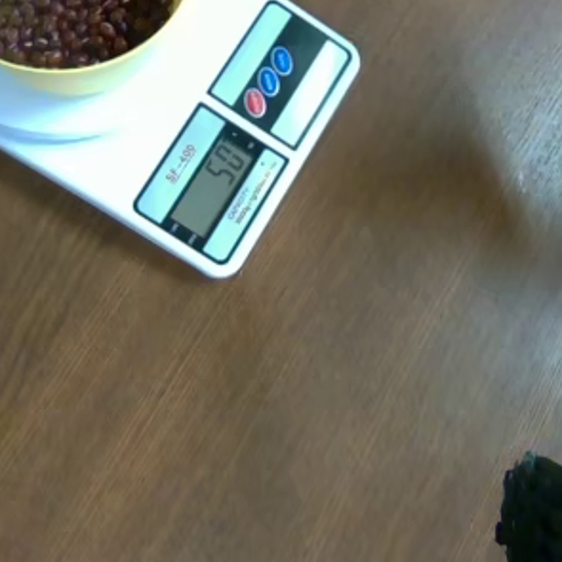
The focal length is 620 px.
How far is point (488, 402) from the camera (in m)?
0.325
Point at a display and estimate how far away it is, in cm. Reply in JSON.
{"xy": [229, 160], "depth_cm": 32.1}
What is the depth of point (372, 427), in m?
0.318
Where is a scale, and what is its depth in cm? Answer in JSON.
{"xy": [178, 149], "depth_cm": 31.7}
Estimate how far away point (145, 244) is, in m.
0.329
